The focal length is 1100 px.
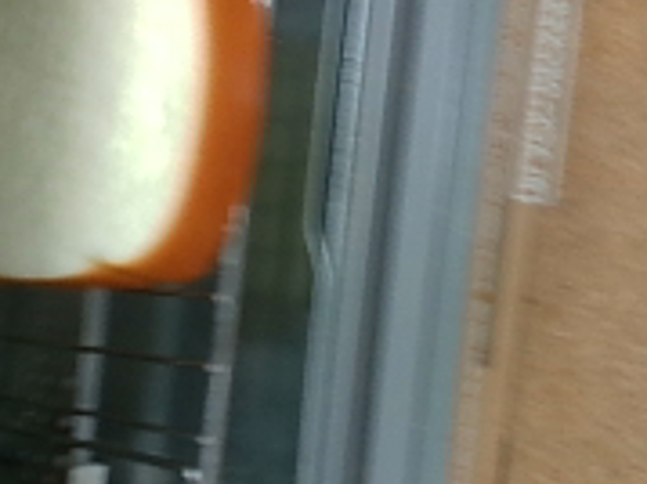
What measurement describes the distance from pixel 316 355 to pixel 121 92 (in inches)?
3.70

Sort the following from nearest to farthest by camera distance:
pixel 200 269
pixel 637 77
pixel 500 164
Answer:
pixel 200 269 → pixel 500 164 → pixel 637 77

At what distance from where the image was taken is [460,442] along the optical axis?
1.029 ft

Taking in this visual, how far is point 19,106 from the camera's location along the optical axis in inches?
12.01

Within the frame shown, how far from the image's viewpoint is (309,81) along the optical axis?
0.33m

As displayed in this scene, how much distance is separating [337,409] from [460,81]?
0.332 ft

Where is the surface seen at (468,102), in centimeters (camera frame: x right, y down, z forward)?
(4.1, -4.0, 31.9)

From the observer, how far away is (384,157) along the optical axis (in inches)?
12.62

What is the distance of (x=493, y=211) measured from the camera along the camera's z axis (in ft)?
1.03

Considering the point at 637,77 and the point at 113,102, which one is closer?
the point at 113,102

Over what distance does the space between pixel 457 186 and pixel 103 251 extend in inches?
4.08

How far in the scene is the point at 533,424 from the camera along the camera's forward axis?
0.37 m

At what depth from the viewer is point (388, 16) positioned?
0.32 metres

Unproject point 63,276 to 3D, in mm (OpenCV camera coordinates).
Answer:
(-68, 9, 287)

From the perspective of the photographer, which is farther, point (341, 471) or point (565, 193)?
point (565, 193)

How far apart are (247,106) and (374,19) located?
6.6cm

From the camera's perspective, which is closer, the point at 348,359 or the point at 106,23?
the point at 106,23

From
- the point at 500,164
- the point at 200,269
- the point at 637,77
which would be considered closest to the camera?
the point at 200,269

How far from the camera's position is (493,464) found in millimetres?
370

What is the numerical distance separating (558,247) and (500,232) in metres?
0.02

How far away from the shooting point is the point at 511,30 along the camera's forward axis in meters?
0.32

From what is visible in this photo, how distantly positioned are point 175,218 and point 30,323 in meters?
0.17

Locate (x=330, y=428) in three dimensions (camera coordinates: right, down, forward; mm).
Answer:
(2, 53, 314)
